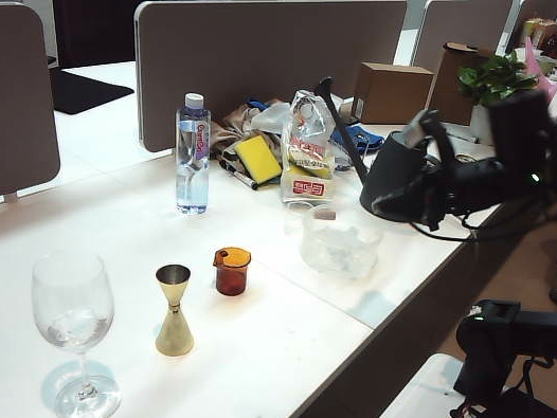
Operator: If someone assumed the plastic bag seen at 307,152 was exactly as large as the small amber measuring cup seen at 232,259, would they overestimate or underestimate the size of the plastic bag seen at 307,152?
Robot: underestimate
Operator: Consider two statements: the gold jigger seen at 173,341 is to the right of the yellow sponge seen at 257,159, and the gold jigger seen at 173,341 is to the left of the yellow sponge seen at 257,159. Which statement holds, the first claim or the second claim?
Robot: the second claim
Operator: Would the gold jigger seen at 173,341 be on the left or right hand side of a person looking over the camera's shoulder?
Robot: left
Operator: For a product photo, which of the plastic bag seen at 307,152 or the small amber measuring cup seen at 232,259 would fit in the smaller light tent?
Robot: the small amber measuring cup
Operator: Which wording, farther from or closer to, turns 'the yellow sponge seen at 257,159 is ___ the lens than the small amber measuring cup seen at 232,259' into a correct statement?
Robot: farther from
